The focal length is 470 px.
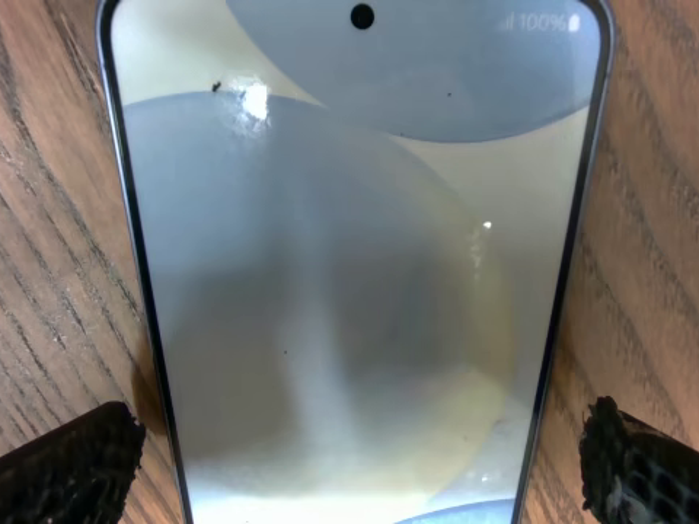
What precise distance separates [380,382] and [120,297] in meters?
0.053

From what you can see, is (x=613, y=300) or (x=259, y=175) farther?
(x=613, y=300)

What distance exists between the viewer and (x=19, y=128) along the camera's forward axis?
0.262ft

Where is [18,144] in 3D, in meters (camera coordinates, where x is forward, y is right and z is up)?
(0.081, -0.056, 0.020)

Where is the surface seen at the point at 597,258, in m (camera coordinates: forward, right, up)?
(0.093, 0.050, 0.001)

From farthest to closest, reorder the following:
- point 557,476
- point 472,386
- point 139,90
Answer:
1. point 557,476
2. point 472,386
3. point 139,90

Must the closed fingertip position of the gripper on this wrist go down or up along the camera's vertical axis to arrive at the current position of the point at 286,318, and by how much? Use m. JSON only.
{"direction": "up", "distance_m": 0.024}

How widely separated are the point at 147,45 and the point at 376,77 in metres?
0.033

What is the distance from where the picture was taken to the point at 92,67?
77mm

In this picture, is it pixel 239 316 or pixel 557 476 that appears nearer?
pixel 239 316

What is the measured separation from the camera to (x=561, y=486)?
11.6 centimetres

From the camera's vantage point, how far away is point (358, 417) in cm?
9.5

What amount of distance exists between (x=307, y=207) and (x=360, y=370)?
3.3 cm

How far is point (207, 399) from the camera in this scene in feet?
0.306

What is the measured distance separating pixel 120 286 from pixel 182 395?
2.4 cm

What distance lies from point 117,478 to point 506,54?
101 mm

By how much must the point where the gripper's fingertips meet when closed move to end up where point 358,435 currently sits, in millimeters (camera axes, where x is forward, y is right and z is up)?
(1, -1, -2)

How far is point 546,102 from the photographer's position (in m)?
0.071

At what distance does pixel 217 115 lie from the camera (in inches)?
2.85

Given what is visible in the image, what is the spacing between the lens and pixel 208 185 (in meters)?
0.077

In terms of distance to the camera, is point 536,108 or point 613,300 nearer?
point 536,108

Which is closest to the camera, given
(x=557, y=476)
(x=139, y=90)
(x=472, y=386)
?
(x=139, y=90)

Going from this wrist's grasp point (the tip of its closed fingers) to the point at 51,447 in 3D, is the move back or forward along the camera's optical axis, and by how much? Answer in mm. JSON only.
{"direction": "back", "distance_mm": 21}

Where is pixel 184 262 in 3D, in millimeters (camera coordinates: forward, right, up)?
(82, -28, 0)

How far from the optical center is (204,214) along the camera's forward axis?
7.9 cm

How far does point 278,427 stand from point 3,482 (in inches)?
1.76

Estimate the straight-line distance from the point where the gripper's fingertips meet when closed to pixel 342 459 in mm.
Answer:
9
